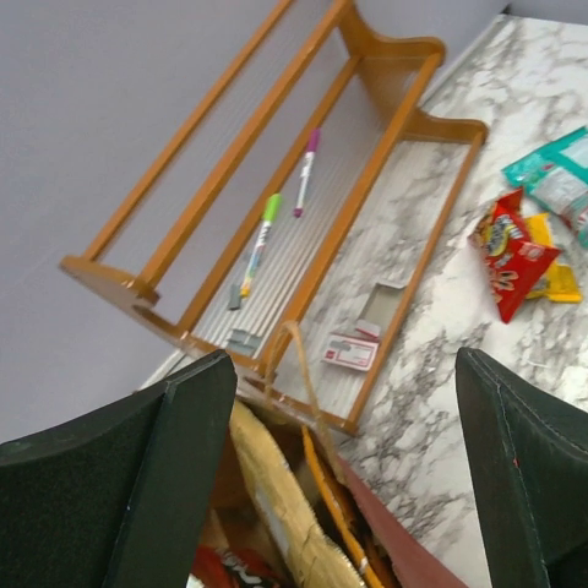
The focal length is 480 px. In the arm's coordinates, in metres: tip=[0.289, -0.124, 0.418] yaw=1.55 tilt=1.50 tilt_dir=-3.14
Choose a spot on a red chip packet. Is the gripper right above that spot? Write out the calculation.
Red chip packet: at (516, 260)
Going straight down, the gripper lands at: (494, 546)
Gap right in the picture ~ 0.076 m
Gap up in the picture ~ 0.267 m
Picture right, in the arm's axes = (cos(yaw), sin(yaw)) = (cos(1.55), sin(1.55)) = (0.021, 1.000)
Picture up, in the arm's axes = (-sin(yaw), cos(yaw)) = (-1.000, 0.021)
Move = gap right * picture right + gap up * picture up = 0.076 * (0.021, 1.000) + 0.267 * (-1.000, 0.021) = (-0.265, 0.082) m
Goal = tip + move = (0.289, -0.124) + (-0.265, 0.082) = (0.024, -0.042) m
Length of the move = sqrt((-0.265)**2 + 0.082**2) = 0.277 m
Lined up (within 0.02 m)? 0.277 >= 0.02, so no
